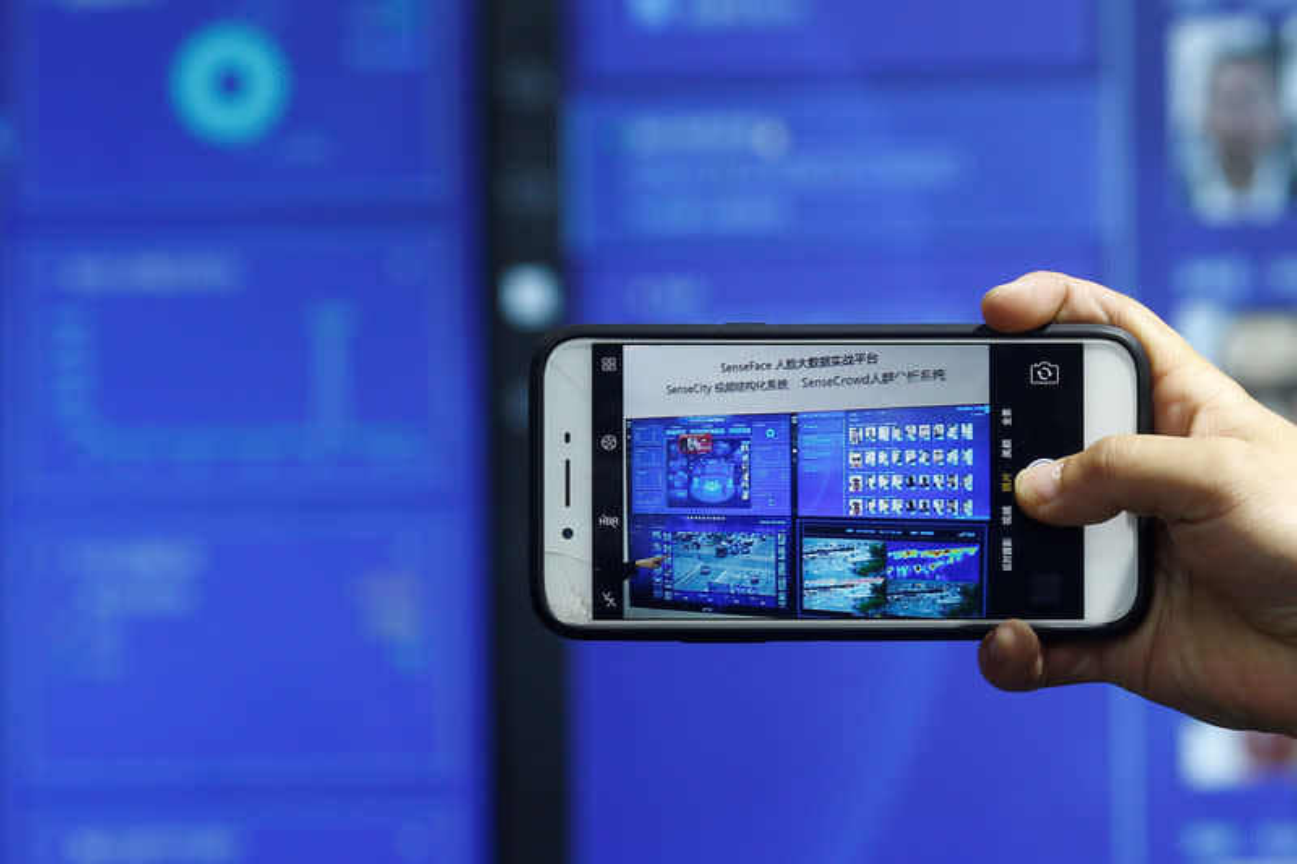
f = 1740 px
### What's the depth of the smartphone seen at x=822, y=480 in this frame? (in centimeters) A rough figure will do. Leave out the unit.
43

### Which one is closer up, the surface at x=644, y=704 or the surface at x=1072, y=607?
surface at x=1072, y=607

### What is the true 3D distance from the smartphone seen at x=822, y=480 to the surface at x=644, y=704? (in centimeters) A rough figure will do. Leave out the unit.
22

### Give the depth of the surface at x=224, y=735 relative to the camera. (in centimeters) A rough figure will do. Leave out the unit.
64

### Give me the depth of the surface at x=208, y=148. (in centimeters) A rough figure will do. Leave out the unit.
64

